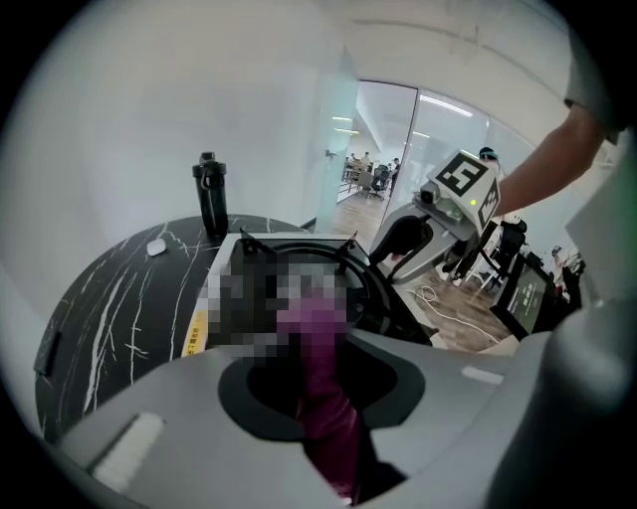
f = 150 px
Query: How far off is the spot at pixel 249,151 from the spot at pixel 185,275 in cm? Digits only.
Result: 98.4
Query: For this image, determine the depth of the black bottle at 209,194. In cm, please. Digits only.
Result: 32.4
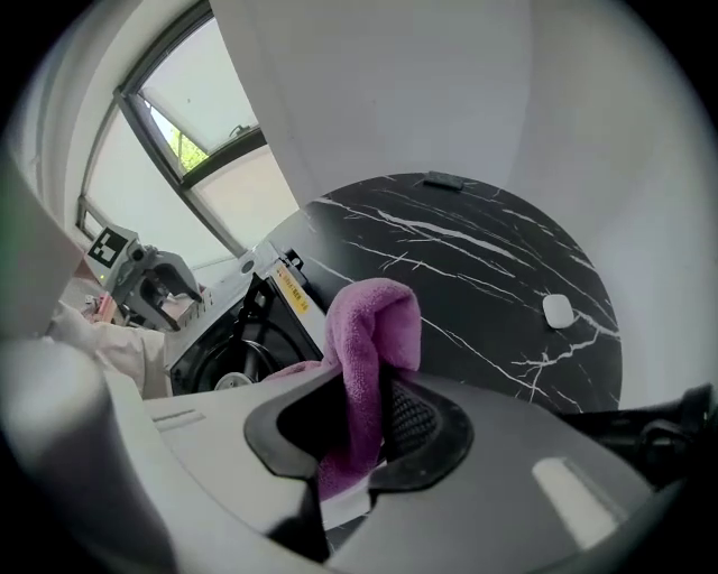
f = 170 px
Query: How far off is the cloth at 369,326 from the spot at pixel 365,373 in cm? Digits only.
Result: 2.5
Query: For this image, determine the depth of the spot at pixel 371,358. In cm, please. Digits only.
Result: 8.6
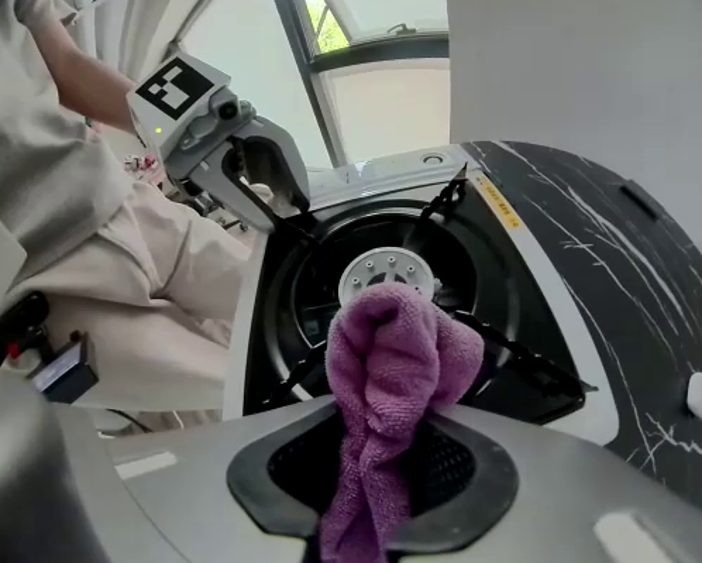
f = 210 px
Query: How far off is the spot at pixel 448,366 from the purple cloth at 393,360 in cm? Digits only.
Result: 2.6
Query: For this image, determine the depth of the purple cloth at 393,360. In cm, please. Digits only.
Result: 8.1
